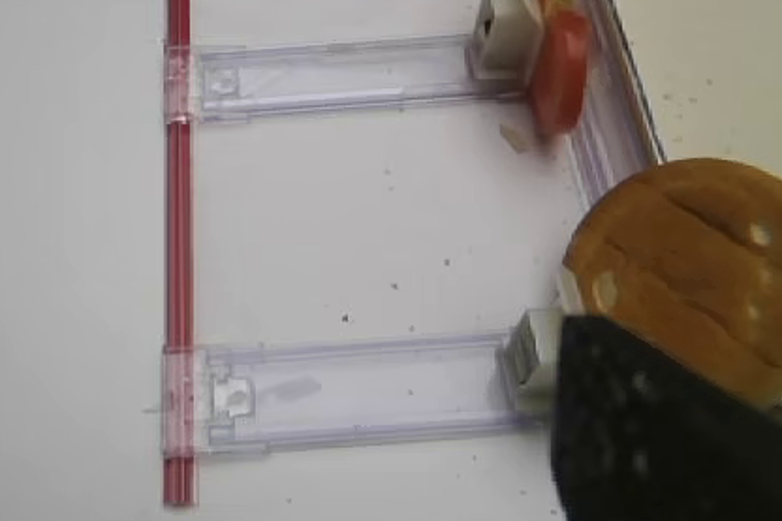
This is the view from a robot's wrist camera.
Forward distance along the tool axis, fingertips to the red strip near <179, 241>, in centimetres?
22.5 centimetres
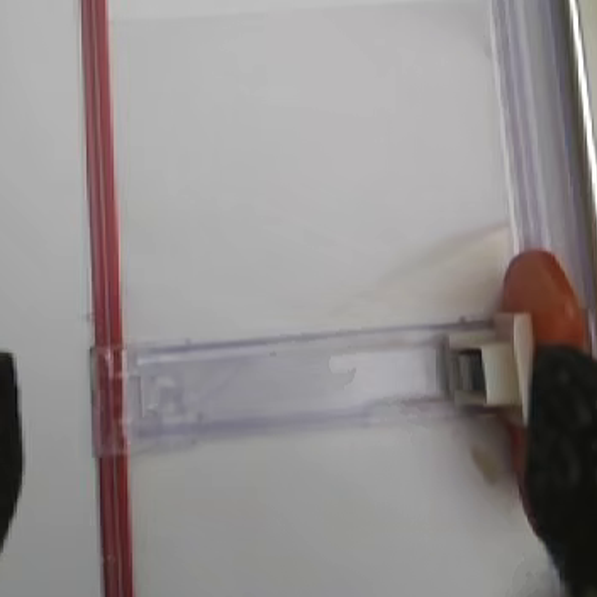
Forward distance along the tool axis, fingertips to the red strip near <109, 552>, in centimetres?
13.8 centimetres
